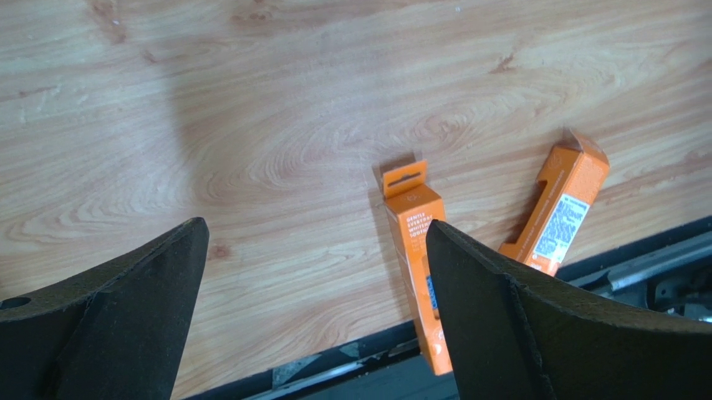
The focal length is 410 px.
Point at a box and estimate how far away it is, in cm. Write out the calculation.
Position in the image: (572, 176)
Edge pixels: (541, 193), (584, 216)
Size in pixels = √((584 − 541)² + (216 − 193)²) = 49 px
Physical size ≈ 4.0 cm
Depth = focal length × physical size / size in pixels = 410 × 4.0 / 49 = 33.5 cm
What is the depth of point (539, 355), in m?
0.075
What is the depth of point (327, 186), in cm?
30.5
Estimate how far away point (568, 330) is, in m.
0.067
